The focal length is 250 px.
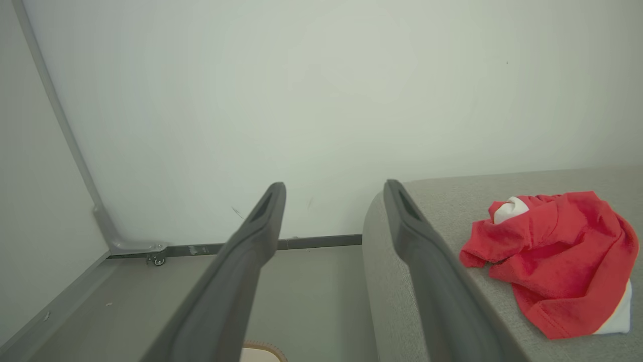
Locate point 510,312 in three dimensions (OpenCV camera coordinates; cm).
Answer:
(21.2, 12.7, 27.1)

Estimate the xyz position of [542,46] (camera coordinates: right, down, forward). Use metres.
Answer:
(0.600, -0.414, 0.642)

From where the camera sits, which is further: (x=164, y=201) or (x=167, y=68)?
(x=164, y=201)

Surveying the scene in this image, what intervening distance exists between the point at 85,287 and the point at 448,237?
3.729ft

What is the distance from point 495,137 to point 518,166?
0.446 ft

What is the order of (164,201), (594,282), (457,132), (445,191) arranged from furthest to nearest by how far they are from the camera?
(164,201) > (457,132) > (445,191) > (594,282)

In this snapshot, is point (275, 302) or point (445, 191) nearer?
point (445, 191)

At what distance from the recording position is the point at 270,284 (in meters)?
0.841

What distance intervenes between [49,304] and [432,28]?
4.405 feet

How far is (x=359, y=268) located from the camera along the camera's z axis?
2.855 ft

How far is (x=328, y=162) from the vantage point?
32.73 inches

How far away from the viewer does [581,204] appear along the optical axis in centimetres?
28.2

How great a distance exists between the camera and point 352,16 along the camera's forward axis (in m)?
0.643

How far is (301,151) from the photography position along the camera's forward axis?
2.678 ft

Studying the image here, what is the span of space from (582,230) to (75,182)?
127.6cm

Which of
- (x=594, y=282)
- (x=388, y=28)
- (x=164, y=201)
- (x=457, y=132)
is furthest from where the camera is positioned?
(x=164, y=201)

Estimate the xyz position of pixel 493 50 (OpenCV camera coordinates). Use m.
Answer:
(0.467, -0.404, 0.658)

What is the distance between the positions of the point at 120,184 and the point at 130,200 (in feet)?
0.215

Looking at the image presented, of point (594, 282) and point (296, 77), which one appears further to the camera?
point (296, 77)

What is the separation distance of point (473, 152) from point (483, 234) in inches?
22.89

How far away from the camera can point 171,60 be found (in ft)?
2.325

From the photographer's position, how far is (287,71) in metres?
0.711

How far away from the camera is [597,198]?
27.7 cm
